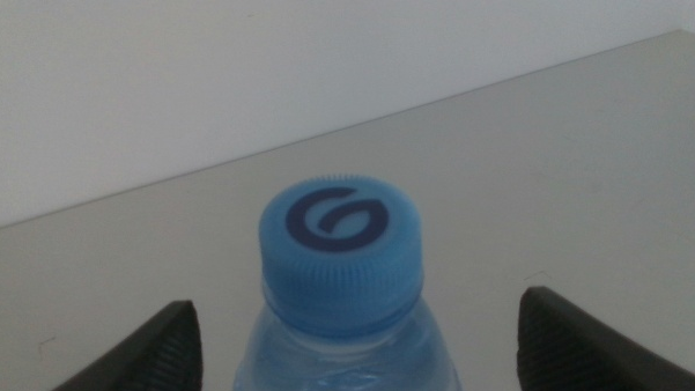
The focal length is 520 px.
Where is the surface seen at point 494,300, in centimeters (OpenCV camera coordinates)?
(8.1, 5.8, 28.9)

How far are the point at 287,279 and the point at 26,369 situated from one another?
0.14 metres

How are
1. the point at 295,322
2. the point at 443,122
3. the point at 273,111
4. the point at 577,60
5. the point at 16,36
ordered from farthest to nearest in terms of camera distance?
the point at 577,60, the point at 443,122, the point at 273,111, the point at 16,36, the point at 295,322

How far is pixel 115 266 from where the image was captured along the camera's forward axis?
31.4 centimetres

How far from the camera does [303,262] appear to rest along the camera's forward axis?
1.037 ft

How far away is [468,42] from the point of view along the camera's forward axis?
1.563 ft

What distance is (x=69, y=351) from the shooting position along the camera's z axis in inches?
10.34

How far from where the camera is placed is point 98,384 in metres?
0.08

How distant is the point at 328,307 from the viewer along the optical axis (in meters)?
0.29

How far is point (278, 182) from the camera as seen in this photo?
391 millimetres

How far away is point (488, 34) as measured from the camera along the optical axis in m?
0.48

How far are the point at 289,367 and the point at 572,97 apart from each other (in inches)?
15.88

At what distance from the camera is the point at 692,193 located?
376 millimetres

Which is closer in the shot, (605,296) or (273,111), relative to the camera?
(605,296)

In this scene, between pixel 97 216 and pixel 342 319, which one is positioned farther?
pixel 97 216

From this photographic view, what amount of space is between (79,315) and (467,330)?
20.7 centimetres

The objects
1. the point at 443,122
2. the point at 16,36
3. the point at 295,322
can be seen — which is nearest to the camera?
the point at 295,322

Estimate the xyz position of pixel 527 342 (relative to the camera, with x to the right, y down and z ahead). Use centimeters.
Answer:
(3.8, 3.1, 11.0)

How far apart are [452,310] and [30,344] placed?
0.718ft

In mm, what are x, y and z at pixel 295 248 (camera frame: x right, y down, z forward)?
(-33, 33, 327)

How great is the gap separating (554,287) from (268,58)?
0.25 meters

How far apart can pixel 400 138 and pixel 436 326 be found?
209 mm

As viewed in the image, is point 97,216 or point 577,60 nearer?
point 97,216
